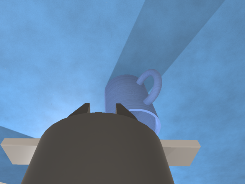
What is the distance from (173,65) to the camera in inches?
10.35

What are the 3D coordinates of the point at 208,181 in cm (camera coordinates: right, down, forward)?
(25.8, 27.1, 50.2)

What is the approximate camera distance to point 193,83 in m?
0.29

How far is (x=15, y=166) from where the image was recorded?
376 millimetres

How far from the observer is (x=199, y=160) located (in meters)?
0.43

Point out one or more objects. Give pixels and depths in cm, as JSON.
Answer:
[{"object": "mug", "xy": [135, 97], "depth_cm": 21.1}]

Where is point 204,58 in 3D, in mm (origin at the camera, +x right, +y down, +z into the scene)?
(128, -54, 262)

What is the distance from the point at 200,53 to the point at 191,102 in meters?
0.10

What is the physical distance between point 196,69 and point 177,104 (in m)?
0.07

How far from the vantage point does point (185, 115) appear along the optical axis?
0.33 m

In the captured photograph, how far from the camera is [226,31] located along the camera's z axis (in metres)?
0.24

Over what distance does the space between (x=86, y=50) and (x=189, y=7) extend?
150 millimetres

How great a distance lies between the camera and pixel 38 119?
0.30 metres

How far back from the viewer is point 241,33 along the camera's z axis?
9.71 inches
